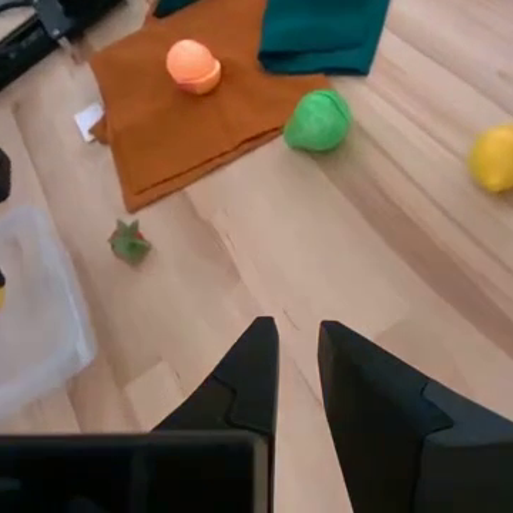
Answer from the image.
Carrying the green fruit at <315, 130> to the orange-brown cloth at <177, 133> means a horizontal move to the left in the frame.
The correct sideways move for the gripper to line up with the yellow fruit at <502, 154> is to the right.
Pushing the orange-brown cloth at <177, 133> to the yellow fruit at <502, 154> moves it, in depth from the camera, closer
